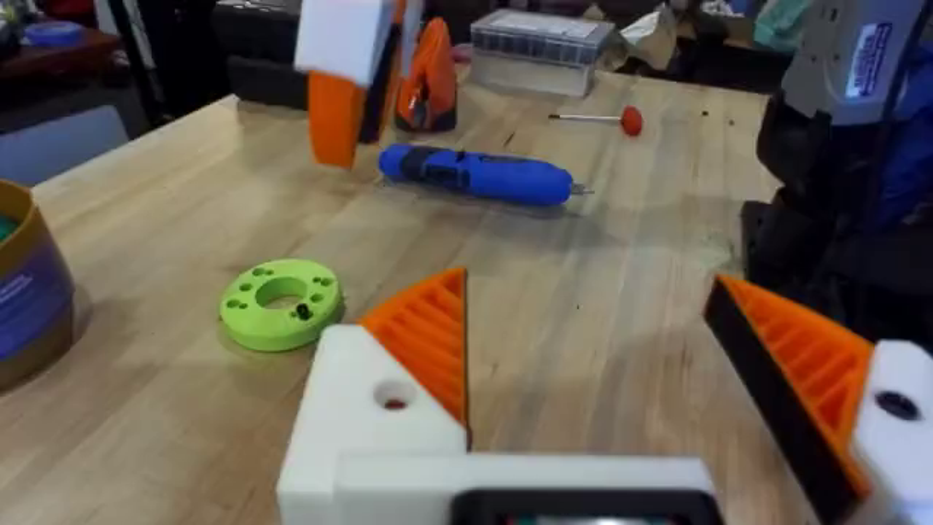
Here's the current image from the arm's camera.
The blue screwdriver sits fifty-three centimetres from the camera.
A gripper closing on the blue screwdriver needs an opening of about four centimetres.
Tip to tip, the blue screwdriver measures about twenty-three centimetres.
